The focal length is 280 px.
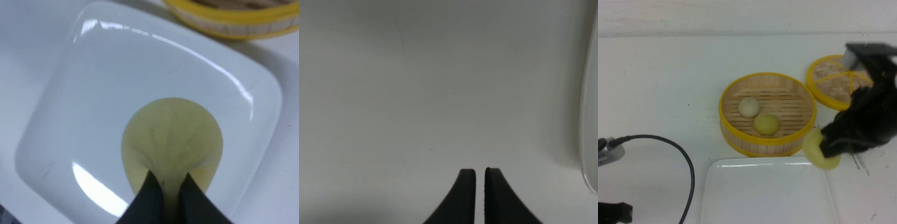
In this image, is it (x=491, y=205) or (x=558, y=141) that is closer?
(x=491, y=205)

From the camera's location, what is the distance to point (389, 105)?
7.43 inches

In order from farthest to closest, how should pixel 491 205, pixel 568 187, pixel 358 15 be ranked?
pixel 568 187 > pixel 358 15 > pixel 491 205

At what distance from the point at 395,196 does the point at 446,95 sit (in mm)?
80

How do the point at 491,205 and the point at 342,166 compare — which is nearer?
the point at 491,205

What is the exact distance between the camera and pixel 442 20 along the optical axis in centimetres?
18.5

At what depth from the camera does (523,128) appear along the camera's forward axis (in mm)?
216

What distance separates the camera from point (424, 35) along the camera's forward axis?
0.184 metres

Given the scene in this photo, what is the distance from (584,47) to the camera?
0.212 metres

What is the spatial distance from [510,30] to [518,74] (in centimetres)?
3.2

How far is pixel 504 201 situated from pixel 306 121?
141mm

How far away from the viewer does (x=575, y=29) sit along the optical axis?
0.683 ft

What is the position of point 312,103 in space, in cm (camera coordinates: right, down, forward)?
(-8.2, -0.5, 17.8)

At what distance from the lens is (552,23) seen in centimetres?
20.3

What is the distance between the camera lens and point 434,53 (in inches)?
7.41

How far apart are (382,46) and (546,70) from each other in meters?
0.119

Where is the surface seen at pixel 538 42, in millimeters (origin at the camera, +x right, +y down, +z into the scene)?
(66, -52, 203)

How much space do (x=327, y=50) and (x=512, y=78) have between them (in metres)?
0.123

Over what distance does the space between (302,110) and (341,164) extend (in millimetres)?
42

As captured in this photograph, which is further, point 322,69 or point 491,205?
point 322,69

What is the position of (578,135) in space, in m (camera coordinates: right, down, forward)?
(0.108, 0.020, 0.227)

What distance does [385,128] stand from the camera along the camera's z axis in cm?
19.1

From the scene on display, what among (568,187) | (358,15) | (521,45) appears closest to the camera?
(358,15)
